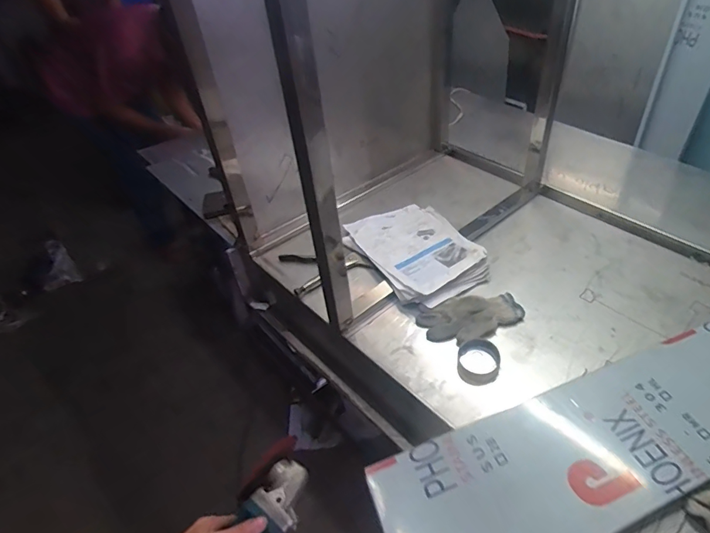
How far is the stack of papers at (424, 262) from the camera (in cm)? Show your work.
Endpoints: (343, 226), (488, 277)
Real span ≈ 37.2 cm
Span in the image = √((488 - 343)² + (277 - 226)²) = 154 px
Focal length ≈ 450 px
Depth = focal length · real span / span in the image = 450 · 37.2 / 154 = 108.7 cm
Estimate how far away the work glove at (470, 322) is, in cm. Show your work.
Endpoints: (425, 334), (523, 307)
Real span ≈ 20.6 cm
Span in the image = √((523 - 425)² + (334 - 307)²) = 102 px
Depth = focal length · real span / span in the image = 450 · 20.6 / 102 = 90.9 cm
